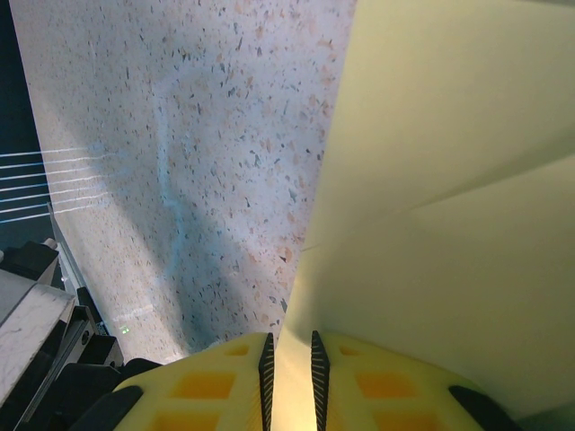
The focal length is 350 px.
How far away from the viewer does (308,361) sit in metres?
0.102

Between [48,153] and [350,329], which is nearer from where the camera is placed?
[350,329]

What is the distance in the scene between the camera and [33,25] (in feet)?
1.076

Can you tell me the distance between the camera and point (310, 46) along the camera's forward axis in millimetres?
78

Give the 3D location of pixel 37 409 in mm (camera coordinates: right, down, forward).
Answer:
(-83, 63, 116)

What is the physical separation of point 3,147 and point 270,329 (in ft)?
1.886

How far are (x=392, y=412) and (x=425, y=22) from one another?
6.3cm

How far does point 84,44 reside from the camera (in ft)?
0.693

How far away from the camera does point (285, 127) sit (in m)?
0.090

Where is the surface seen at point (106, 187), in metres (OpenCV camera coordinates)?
(-0.131, -0.023, 0.251)

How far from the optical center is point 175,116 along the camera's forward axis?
13.8 cm

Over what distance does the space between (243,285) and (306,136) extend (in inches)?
2.51

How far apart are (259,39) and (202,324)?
0.414ft

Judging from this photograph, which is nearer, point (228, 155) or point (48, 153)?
point (228, 155)

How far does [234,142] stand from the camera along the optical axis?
0.359ft

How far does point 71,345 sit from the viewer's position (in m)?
0.143

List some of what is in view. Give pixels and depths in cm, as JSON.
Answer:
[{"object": "paper", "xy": [449, 180], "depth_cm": 5.9}]

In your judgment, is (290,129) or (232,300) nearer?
(290,129)
